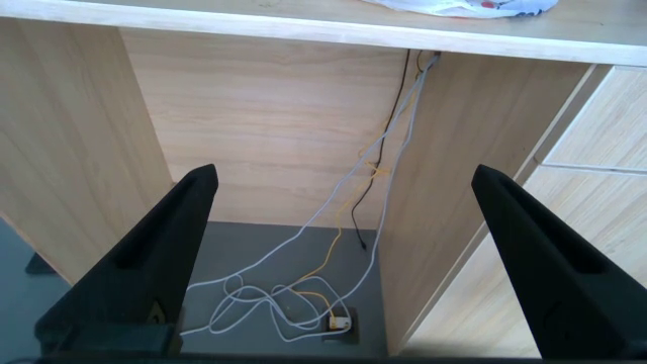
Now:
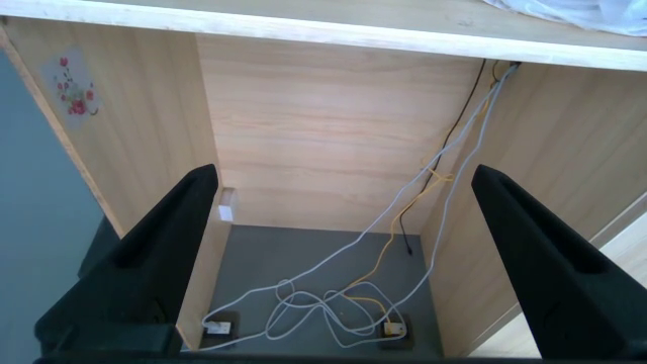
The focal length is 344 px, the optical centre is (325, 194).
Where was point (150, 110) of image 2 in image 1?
[51, 101]
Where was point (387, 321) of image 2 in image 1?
[331, 314]
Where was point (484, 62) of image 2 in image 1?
[409, 52]
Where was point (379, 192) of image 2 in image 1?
[328, 187]
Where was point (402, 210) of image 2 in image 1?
[351, 204]
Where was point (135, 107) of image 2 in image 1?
[28, 97]
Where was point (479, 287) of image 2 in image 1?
[410, 280]
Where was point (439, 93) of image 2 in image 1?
[370, 85]
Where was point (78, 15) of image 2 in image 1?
out of view
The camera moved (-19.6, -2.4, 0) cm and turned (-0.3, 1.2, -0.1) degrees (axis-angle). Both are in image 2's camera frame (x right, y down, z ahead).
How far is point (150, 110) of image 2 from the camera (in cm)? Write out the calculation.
Match in image 1: (51, 101)
Lens distortion: small
Corrected for the turn = (51, 101) rotated by (0.3, -1.2, 0.1) degrees = (39, 97)
Shift in x = 39 - 150 = -111 px
Pixels from centre = 39 - 325 = -286 px
Depth = (focal length · move right - pixels from centre · move ahead) / shift = (344 · (-19.6) - (-286) · 0) / (-111) = (-6742.4 - 0) / (-111) = -6742.4 / (-111) = 60.7 cm
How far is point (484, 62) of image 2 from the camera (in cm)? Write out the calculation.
Match in image 1: (409, 52)
Lens distortion: small
Corrected for the turn = (409, 52) rotated by (0.3, -1.2, 0.1) degrees = (402, 51)
Shift in x = 402 - 484 = -82 px
Pixels from centre = 402 - 325 = 77 px
Depth = (focal length · move right - pixels from centre · move ahead) / shift = (344 · (-19.6) - 77 · 0) / (-82) = (-6742.4 - 0) / (-82) = -6742.4 / (-82) = 82.2 cm
